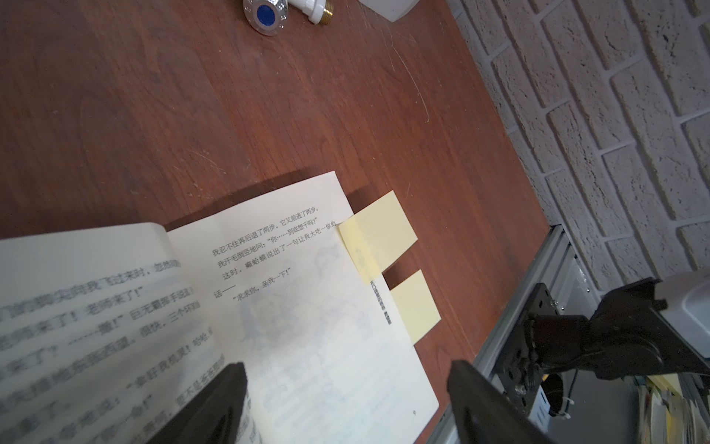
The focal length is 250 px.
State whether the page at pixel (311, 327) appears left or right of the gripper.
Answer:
left
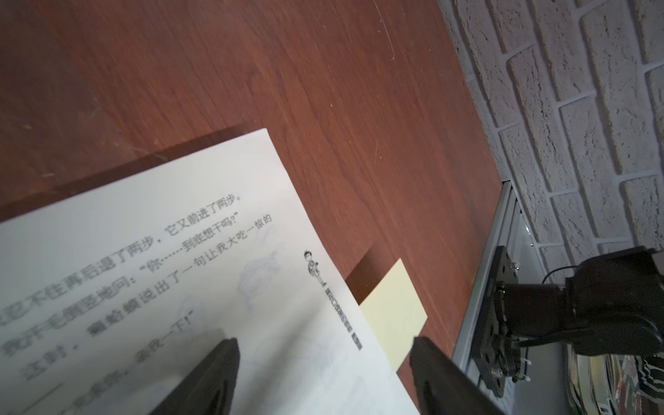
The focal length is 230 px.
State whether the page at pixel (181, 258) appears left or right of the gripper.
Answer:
left
